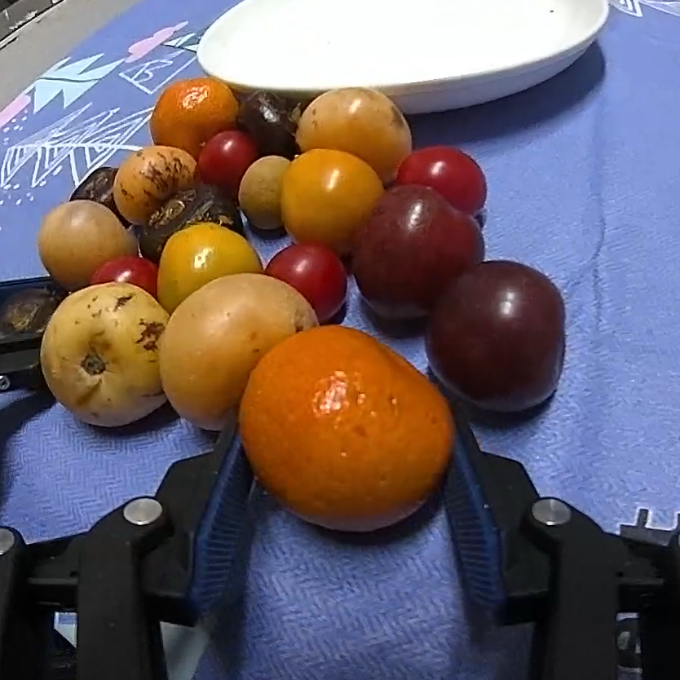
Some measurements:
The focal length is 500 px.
Prompt: Would the orange located at column 345, row 431 make it through a 9.1 centimeters-wide passage? Answer in JSON.
Response: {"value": true}

Prompt: Does the orange located at column 345, row 431 or the white oval plate located at column 435, row 30 sit farther from the camera? Answer in JSON.
Response: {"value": "white oval plate"}

